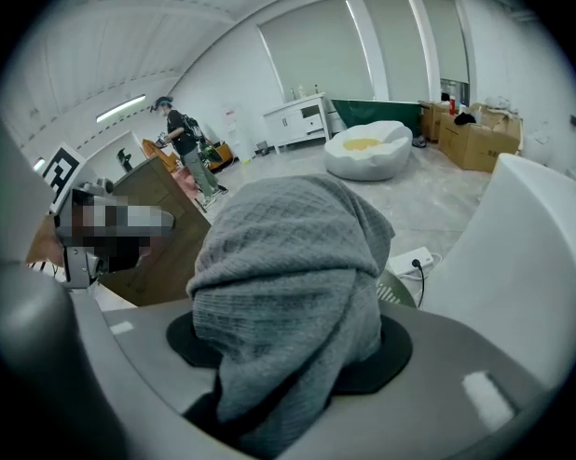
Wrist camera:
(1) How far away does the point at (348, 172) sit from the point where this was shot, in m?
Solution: 1.09
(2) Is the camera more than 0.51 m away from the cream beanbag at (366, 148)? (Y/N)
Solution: Y
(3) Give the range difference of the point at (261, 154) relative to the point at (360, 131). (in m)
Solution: 1.57
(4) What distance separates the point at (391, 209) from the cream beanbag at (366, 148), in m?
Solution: 0.59
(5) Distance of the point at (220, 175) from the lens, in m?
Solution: 2.78
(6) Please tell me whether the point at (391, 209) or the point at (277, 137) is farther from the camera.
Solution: point at (277, 137)
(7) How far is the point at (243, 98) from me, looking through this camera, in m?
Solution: 2.08
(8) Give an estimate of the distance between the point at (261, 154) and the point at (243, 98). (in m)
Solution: 1.24
